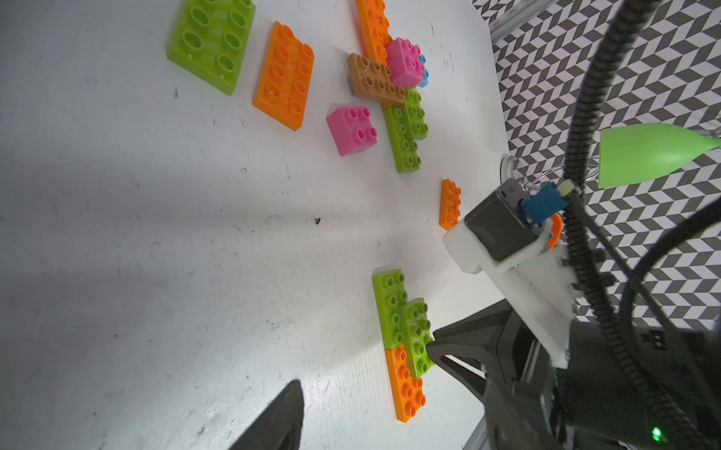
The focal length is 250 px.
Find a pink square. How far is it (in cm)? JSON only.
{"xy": [354, 132], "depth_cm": 20.7}
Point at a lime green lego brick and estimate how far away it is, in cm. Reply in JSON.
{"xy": [208, 42], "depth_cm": 14.8}
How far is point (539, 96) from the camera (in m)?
0.633
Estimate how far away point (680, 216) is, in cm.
50.0
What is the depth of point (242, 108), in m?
0.166
